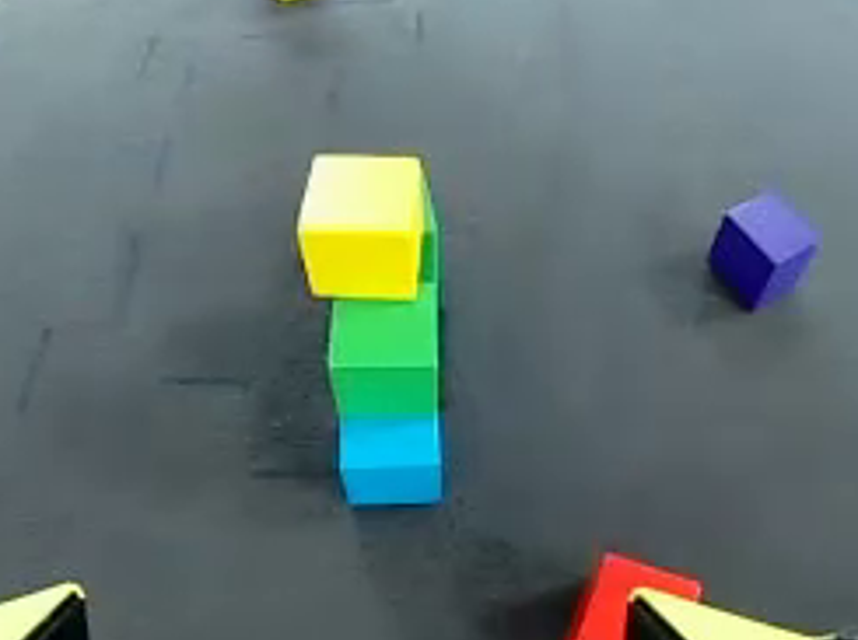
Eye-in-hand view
The distance separating the purple cube located at [765, 243] and the blue cube located at [393, 456] is roughly 16.3 centimetres.
The yellow cube located at [362, 225] is approximately 3.2 centimetres in width.
The camera is separated from the purple cube located at [765, 243] by 24.7 centimetres.
Along the camera's viewing axis, the yellow cube located at [362, 225] is 19.1 centimetres out.
The width across the blue cube located at [393, 456] works out to 2.9 centimetres.
